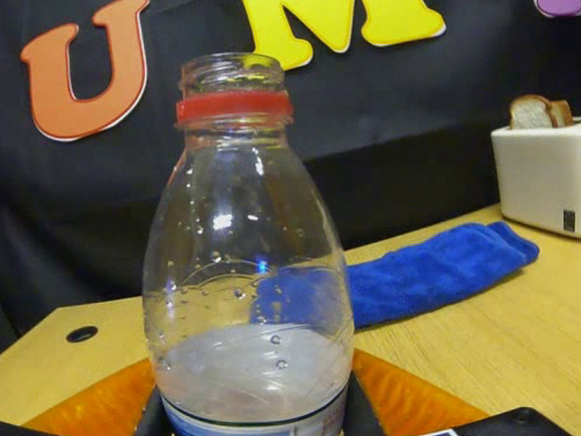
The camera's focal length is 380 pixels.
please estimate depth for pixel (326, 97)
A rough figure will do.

51 cm

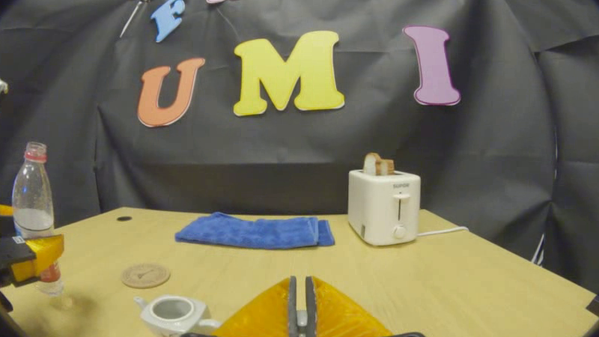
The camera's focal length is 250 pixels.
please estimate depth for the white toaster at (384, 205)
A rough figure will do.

48 cm

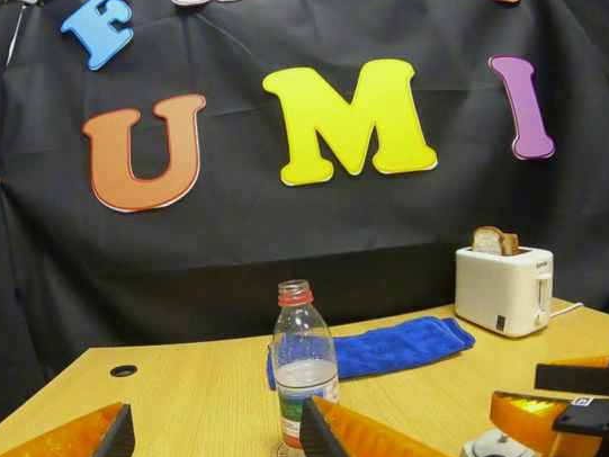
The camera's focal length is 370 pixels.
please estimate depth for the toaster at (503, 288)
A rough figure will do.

55 cm

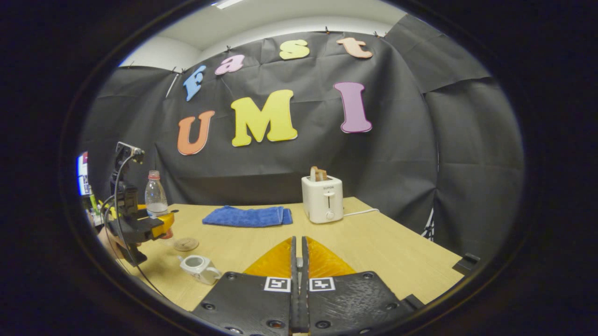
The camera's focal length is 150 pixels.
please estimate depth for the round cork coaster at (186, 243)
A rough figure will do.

37 cm

